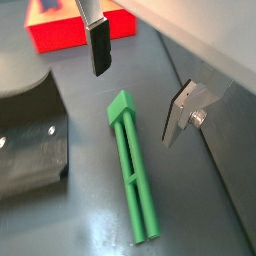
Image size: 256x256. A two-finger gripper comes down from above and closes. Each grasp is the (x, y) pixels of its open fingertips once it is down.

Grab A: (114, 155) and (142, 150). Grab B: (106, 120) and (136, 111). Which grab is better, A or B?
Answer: A

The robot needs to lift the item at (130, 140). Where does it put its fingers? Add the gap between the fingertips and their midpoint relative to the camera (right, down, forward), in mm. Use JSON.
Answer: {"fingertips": [[113, 168], [147, 158]], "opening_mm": 50, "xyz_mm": [8, 37, 218]}

